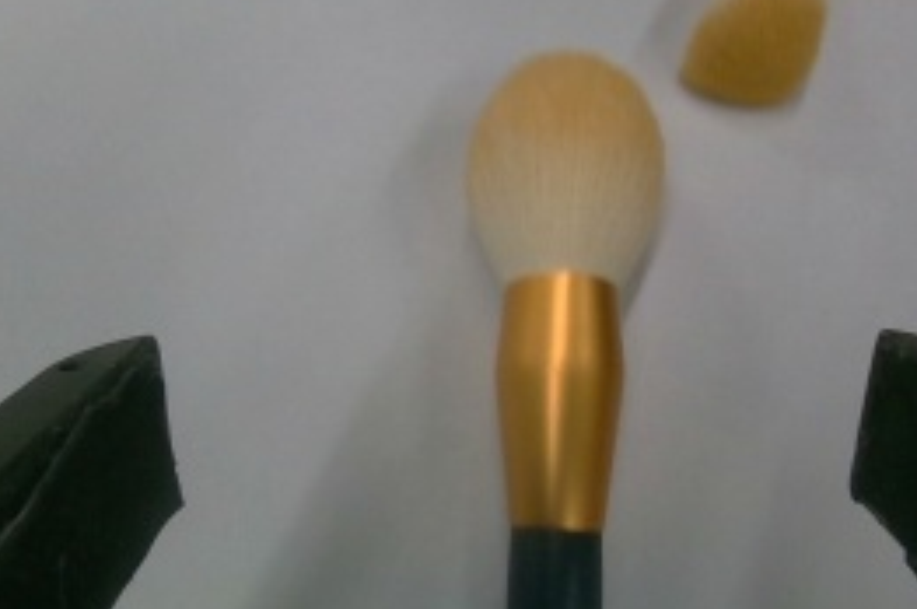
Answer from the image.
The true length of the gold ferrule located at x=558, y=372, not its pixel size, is 0.04 m.
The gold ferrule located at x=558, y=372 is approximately 0.02 m in width.
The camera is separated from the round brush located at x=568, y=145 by 0.14 m.
